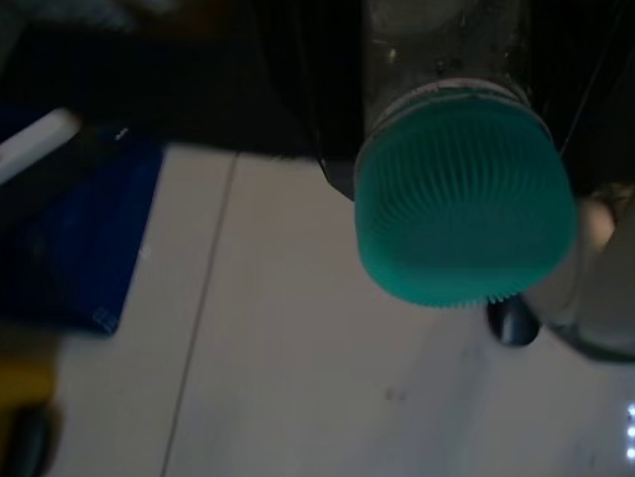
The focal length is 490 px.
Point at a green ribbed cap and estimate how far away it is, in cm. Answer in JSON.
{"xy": [466, 213], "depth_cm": 6.2}
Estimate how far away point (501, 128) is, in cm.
6.1
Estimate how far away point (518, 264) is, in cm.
6.7
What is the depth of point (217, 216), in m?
0.630
